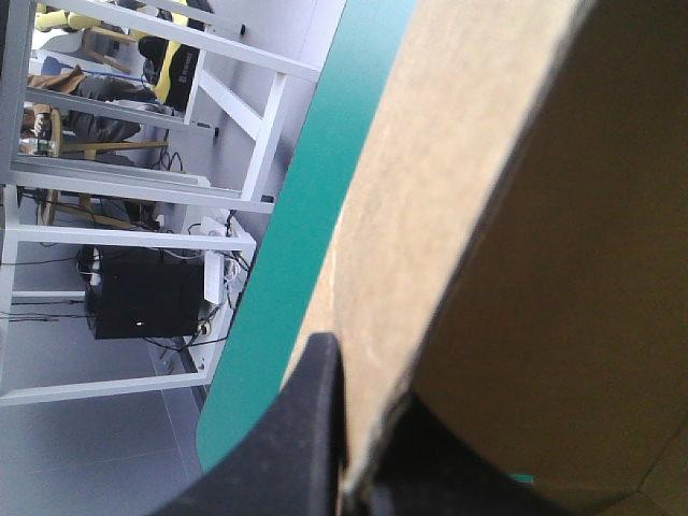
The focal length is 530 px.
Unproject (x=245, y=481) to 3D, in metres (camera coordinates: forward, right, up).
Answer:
(0.066, -0.012, -0.031)

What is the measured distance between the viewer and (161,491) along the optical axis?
7.829 feet

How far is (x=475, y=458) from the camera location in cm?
7.0

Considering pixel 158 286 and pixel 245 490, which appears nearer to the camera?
pixel 245 490

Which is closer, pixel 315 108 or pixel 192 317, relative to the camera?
pixel 315 108

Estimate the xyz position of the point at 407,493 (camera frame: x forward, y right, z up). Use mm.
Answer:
(61, 8, -30)

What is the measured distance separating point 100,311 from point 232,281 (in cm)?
53.3

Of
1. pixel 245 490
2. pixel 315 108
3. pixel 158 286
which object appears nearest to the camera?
pixel 245 490

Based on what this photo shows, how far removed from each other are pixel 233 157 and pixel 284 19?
2.061ft

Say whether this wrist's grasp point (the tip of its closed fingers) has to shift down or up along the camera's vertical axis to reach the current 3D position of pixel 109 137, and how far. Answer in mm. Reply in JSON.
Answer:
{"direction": "up", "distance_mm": 608}

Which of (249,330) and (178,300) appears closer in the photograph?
(249,330)

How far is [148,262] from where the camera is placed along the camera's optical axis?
2.197m

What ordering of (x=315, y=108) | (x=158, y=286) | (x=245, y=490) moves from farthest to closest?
(x=158, y=286) → (x=315, y=108) → (x=245, y=490)

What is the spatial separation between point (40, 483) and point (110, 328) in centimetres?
71.7

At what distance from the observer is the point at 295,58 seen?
201.8 cm

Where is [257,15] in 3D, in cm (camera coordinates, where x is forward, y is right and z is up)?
(230.7, -35.6, 93.3)

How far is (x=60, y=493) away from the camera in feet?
7.341

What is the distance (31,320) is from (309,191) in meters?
2.636

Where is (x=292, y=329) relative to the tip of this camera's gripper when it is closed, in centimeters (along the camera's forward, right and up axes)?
(34.3, -4.3, -5.4)

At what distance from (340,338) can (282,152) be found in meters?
2.042

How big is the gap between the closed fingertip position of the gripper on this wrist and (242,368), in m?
0.431

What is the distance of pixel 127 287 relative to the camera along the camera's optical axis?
218.8cm

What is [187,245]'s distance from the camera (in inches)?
82.35

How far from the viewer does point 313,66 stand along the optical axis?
191.0 centimetres

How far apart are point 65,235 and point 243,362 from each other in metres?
1.572

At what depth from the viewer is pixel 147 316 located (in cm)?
227.8

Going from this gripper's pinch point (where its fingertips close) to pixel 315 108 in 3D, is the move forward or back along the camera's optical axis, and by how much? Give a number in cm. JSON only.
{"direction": "forward", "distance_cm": 36.2}
